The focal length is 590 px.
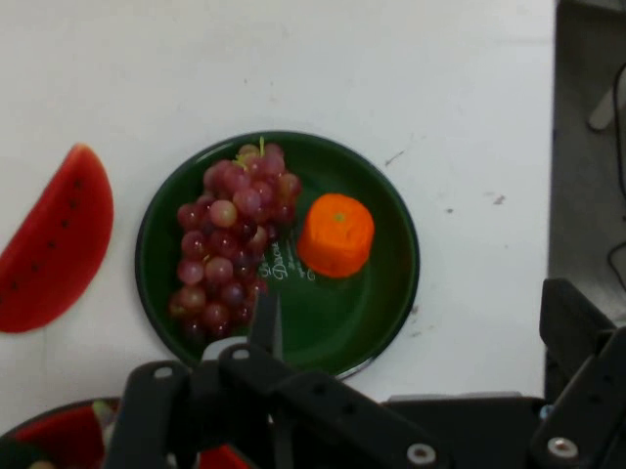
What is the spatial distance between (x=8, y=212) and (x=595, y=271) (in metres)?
1.02

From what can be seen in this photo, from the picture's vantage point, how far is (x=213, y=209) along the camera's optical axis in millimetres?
429

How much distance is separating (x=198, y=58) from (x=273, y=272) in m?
0.24

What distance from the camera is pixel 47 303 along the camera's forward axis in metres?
0.43

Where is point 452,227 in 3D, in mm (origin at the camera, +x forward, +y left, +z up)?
(517, -121, 6)

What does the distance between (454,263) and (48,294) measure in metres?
0.32

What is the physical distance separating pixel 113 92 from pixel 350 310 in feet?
0.99

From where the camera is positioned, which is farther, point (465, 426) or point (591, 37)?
point (591, 37)

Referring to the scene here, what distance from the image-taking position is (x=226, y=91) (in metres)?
0.56

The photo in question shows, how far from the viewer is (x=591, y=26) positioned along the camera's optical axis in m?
1.40

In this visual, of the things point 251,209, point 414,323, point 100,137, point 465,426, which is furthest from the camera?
point 100,137

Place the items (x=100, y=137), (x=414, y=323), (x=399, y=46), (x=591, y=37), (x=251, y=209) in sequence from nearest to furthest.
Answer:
(x=251, y=209) < (x=414, y=323) < (x=100, y=137) < (x=399, y=46) < (x=591, y=37)

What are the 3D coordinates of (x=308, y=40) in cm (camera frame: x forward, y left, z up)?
(59.6, 0.5, 19.4)

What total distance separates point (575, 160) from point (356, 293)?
0.94 m

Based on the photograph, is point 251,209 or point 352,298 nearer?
point 251,209

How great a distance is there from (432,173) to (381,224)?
8.0 centimetres

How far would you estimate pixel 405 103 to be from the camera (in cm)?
57.1

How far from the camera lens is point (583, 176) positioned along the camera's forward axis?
1226mm

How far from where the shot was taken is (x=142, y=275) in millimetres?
446

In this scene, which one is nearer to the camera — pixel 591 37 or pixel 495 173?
pixel 495 173

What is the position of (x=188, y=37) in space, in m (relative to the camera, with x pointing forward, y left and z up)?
(0.589, 0.124, 0.195)

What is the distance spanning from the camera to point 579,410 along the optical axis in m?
0.10

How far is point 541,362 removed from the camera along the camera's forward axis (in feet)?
1.54
